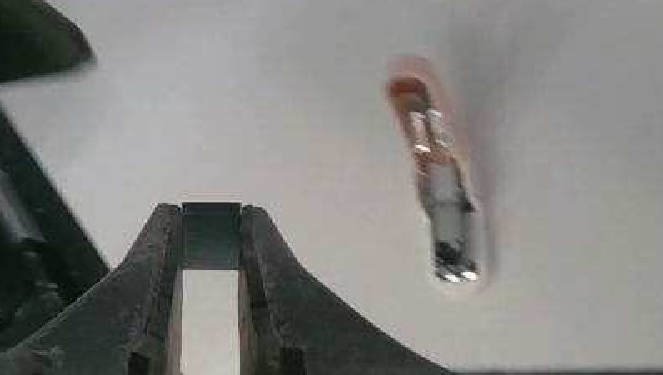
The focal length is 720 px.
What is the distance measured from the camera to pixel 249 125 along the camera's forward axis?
0.432m

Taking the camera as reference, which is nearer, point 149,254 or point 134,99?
point 149,254

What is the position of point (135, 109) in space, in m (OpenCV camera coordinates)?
(-0.136, -0.054, 0.480)

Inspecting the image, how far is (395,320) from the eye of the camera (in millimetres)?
360

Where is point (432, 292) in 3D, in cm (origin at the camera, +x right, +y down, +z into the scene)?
(4.6, 4.9, 35.6)

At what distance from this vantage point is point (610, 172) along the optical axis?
1.106ft

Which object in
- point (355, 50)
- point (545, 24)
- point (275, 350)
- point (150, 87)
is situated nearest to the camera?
point (275, 350)

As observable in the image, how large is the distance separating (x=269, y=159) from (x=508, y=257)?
0.146 m

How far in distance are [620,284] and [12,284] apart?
1.215 feet

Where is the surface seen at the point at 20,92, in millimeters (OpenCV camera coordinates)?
(-250, -76, 543)

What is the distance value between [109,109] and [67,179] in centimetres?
5.8

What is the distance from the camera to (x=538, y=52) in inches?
14.44

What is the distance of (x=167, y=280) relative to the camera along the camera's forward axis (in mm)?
102

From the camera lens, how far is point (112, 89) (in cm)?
49.5

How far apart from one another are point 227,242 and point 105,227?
0.343 meters

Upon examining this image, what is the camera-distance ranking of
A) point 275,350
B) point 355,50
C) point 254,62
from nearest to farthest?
point 275,350 → point 355,50 → point 254,62

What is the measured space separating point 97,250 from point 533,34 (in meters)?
0.294

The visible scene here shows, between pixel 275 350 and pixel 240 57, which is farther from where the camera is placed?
pixel 240 57

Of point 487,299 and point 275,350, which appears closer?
point 275,350

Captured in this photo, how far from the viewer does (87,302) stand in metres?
0.091

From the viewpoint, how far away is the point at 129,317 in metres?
0.086

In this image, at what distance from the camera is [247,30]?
45.4 centimetres
